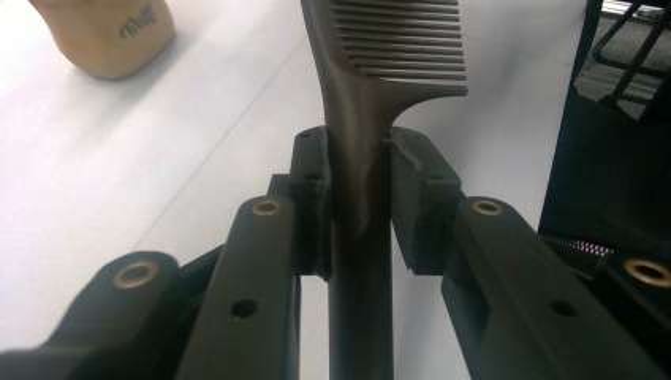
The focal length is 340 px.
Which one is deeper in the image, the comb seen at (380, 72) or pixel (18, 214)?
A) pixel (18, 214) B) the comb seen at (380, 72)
A) pixel (18, 214)
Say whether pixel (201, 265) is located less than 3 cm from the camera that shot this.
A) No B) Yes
A) No
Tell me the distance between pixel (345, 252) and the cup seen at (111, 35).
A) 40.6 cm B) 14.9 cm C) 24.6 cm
C) 24.6 cm
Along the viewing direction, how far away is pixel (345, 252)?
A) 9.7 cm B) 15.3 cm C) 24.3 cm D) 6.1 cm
A) 9.7 cm
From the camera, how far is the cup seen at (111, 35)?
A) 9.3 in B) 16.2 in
A) 9.3 in
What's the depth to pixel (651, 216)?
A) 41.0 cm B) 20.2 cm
B) 20.2 cm
